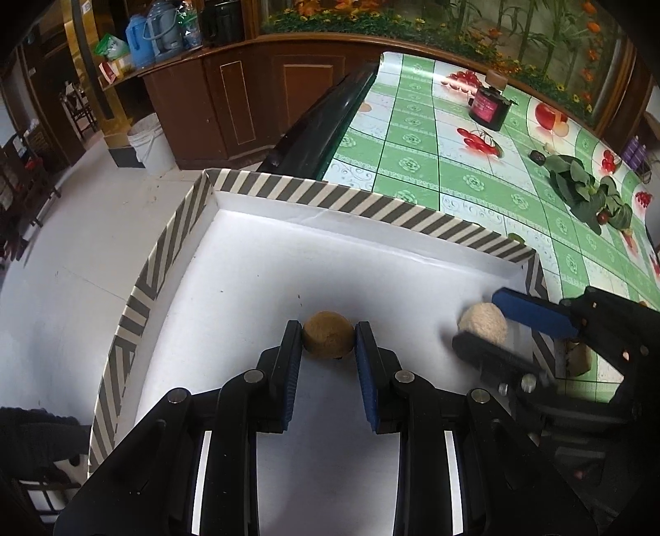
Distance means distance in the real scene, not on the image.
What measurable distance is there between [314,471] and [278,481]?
0.02 m

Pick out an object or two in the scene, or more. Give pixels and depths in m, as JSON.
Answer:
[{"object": "dark jar", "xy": [491, 105], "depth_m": 0.251}, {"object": "brown round fruit", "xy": [329, 338], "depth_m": 0.111}, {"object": "pale fruit", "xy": [483, 325], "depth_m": 0.119}, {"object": "white bucket", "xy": [150, 144], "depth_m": 1.126}, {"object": "green fruit-print cloth", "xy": [474, 165], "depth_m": 0.227}]

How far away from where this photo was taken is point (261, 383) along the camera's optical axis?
0.07 meters

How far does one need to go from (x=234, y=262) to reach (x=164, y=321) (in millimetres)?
55

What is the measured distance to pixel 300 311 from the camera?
0.14 m

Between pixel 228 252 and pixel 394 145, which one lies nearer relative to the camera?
pixel 228 252

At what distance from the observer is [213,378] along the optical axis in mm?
112

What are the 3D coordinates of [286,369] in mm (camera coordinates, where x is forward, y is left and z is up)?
(84, 14, -35)

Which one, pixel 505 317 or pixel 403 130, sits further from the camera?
pixel 403 130

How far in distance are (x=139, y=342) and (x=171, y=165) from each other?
1691 mm

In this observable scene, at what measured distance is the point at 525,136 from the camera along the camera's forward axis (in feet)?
0.97

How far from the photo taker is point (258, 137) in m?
1.25

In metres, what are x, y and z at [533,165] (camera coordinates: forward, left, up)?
(0.247, -0.292, 0.146)

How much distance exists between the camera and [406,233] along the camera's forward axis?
147 mm

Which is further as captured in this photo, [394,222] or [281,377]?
[394,222]

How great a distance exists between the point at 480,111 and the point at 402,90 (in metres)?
0.13

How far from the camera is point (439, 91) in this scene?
331 mm

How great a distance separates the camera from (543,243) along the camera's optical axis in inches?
7.05
